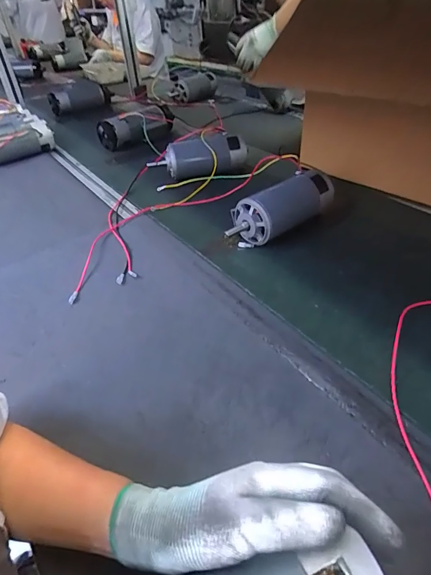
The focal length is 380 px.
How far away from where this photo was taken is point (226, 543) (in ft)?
0.731

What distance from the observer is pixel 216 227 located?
728 millimetres

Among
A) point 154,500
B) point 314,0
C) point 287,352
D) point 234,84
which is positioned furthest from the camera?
point 234,84

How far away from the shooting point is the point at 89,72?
6.961 feet

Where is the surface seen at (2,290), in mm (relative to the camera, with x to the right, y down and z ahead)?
(-345, 5, 620)

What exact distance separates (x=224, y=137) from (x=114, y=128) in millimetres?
397

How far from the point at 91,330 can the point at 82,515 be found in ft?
0.921

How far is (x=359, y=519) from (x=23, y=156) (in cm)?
118.3

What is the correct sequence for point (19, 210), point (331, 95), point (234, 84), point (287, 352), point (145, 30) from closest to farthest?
point (287, 352) → point (331, 95) → point (19, 210) → point (234, 84) → point (145, 30)

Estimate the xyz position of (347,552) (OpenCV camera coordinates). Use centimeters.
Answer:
(8.0, 16.1, 23.3)

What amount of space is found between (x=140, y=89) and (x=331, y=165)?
1.123m

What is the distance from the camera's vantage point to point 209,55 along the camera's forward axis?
1714 mm

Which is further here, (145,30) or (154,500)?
(145,30)

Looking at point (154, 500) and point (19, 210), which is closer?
point (154, 500)

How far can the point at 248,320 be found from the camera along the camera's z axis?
20.44 inches

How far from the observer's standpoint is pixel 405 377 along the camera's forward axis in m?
0.422

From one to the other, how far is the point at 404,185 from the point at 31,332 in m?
0.712

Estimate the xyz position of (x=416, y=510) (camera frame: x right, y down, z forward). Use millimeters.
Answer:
(169, 187, 322)

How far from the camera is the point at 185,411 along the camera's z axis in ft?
1.361

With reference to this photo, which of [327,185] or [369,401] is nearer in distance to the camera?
[369,401]

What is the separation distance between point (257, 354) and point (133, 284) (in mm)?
242

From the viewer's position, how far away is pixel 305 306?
53.0 centimetres

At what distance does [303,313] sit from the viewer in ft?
1.700
